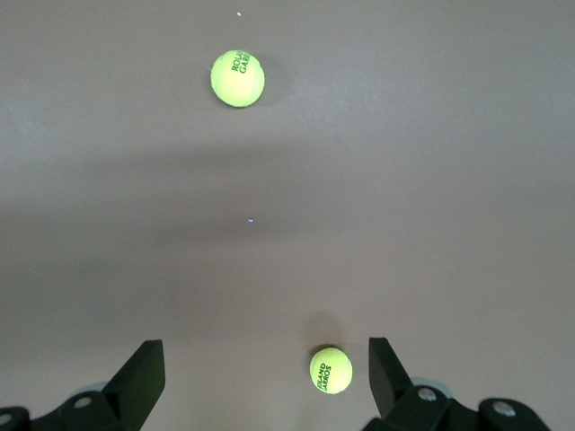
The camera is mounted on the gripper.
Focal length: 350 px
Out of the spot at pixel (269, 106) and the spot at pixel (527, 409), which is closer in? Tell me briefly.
The spot at pixel (527, 409) is nearer.
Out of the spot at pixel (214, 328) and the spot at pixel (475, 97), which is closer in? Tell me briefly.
The spot at pixel (475, 97) is nearer.
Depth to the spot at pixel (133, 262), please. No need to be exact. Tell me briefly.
The depth is 54 centimeters.
